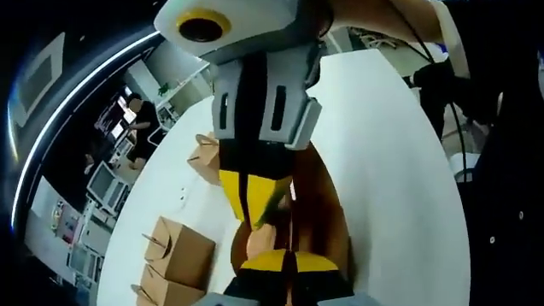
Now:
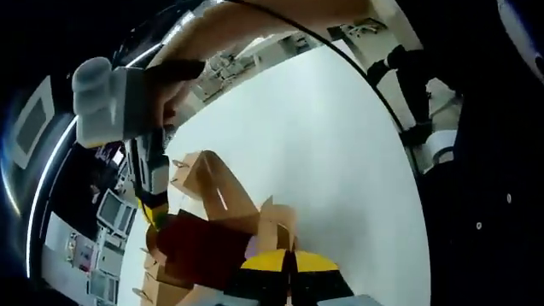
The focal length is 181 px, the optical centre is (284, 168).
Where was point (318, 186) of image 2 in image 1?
[373, 187]
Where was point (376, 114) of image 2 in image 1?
[422, 126]
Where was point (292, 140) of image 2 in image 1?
[339, 136]
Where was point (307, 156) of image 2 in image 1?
[359, 155]
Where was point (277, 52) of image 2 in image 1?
hidden
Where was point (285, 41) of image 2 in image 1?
hidden
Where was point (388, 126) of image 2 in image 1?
[433, 139]
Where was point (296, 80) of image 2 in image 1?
[335, 79]
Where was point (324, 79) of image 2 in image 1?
[365, 83]
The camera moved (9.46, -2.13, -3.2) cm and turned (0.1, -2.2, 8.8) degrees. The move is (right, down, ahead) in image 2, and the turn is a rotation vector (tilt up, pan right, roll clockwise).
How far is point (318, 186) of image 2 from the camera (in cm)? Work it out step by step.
In image 1: (373, 187)
Lens distortion: too large to triangulate
Depth ≈ 27.8 cm
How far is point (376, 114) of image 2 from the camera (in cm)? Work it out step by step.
In image 1: (422, 126)
Lens distortion: too large to triangulate
Depth ≈ 29.6 cm
